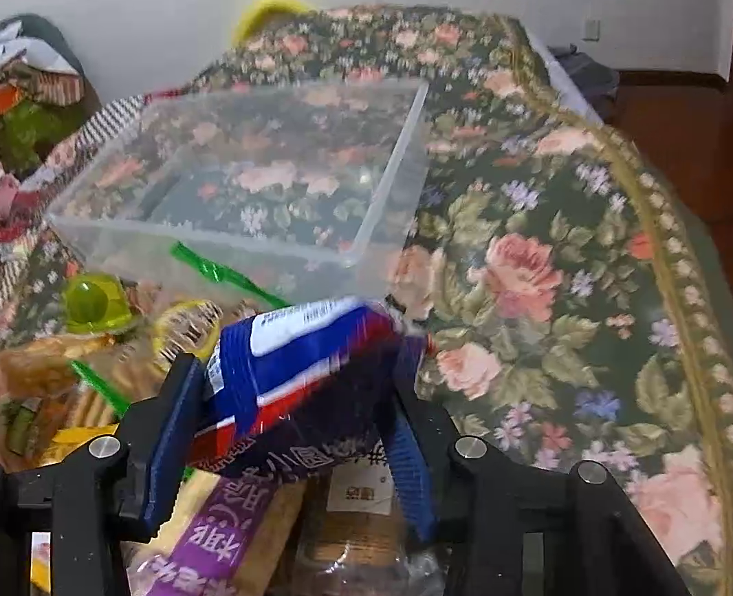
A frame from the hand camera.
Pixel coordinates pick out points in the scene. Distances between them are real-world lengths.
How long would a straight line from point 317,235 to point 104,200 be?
About 18.3 cm
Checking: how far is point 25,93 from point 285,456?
About 180.7 cm
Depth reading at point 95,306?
About 24.2 cm
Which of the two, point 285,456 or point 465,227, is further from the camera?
Point 465,227
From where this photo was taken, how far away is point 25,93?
About 110.0 cm
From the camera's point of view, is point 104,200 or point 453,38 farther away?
Point 453,38
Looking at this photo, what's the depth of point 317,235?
About 29.0 cm
